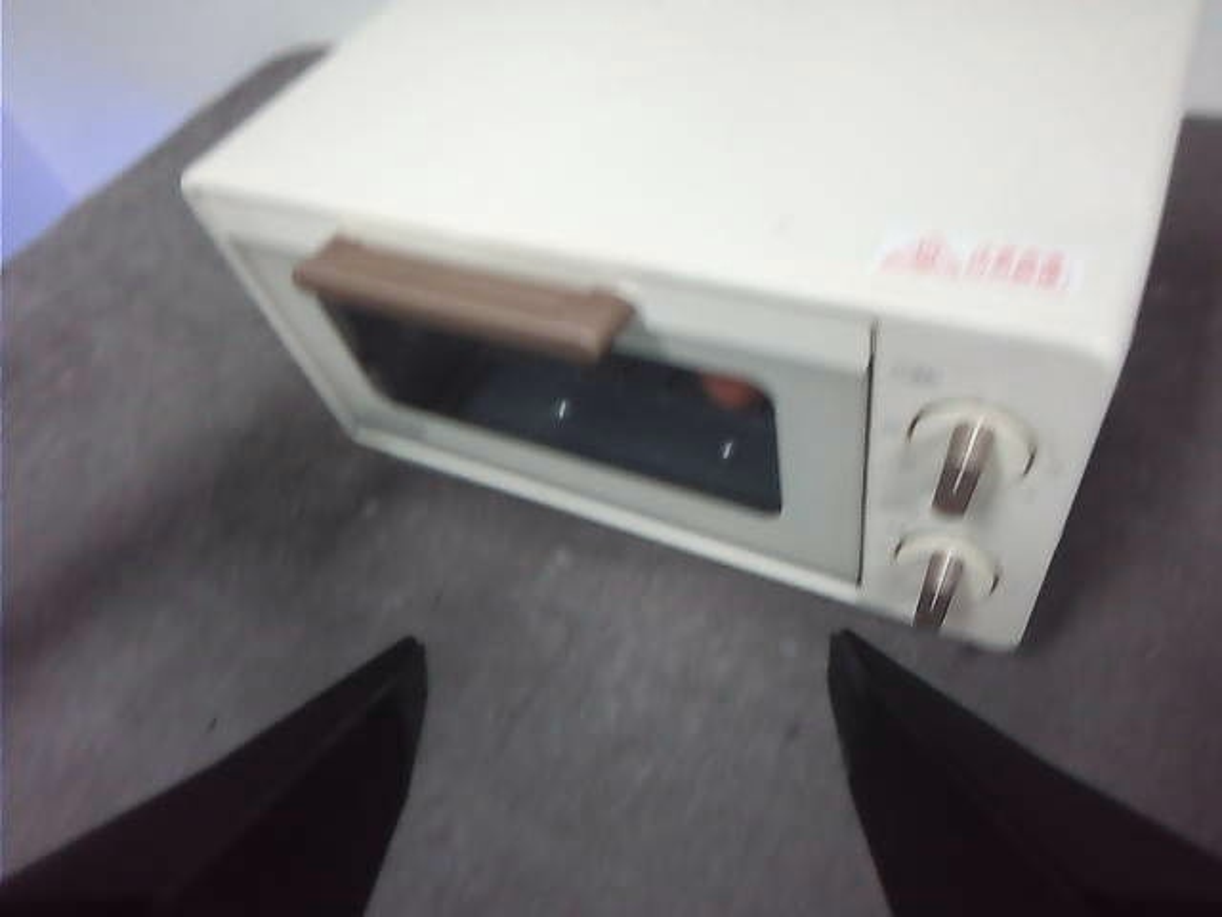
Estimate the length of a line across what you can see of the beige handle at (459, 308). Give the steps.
Actual span ≈ 2.4 cm
Edge pixels: (454, 332), (468, 268)
Span in pixels = √((468 − 454)² + (332 − 268)²) = 66 px
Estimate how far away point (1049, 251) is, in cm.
24.7
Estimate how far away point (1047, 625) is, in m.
0.386
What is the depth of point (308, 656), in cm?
44.2
